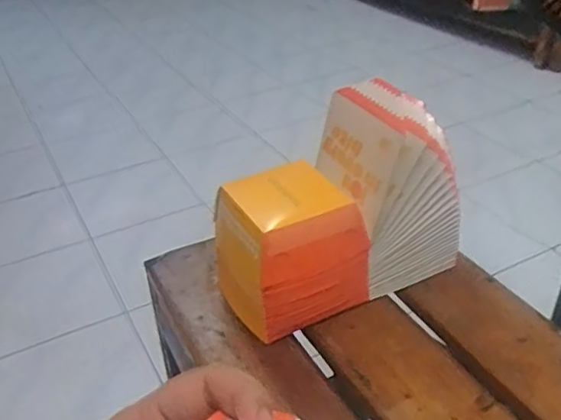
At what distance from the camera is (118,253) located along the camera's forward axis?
143.1 cm

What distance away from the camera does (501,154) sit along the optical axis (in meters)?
1.69

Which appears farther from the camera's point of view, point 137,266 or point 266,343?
point 137,266

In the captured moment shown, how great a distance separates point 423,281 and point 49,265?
108.6 centimetres

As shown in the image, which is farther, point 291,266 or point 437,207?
point 437,207

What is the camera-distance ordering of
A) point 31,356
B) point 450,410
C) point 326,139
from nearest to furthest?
point 450,410 → point 326,139 → point 31,356

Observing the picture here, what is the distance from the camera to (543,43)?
7.291 feet

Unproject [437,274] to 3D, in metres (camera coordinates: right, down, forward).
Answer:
(0.157, 0.065, 0.595)

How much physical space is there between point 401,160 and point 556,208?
121.1 cm

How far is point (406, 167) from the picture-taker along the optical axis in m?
0.51

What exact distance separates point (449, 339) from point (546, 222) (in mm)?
1149

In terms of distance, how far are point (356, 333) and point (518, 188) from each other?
1.24m

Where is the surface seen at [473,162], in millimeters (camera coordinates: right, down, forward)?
(544, -135, 1677)

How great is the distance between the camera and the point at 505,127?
175.4 centimetres

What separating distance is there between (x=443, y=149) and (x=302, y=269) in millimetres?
167

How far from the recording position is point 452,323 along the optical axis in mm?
542

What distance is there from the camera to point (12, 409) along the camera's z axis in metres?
1.13

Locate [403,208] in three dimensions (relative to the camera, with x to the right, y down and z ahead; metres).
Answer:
(0.109, -0.001, 0.530)

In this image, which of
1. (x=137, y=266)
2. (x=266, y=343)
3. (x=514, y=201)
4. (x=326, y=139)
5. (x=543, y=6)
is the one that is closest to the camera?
(x=266, y=343)

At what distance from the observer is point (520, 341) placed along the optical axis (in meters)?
0.52

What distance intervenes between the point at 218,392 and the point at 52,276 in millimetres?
1310

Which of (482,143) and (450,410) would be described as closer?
(450,410)

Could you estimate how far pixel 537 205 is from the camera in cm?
156.7
